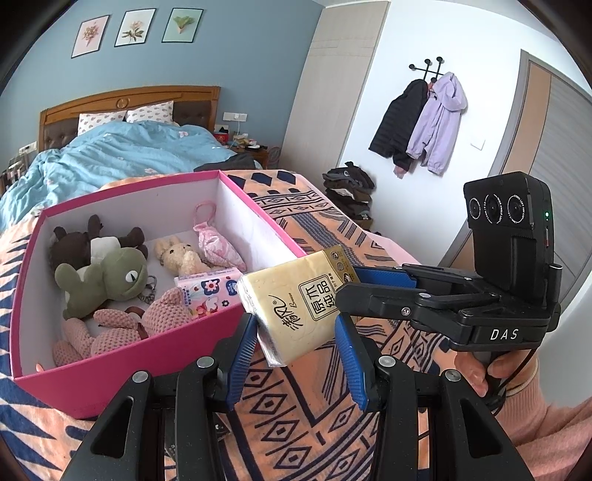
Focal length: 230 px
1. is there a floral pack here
Yes.
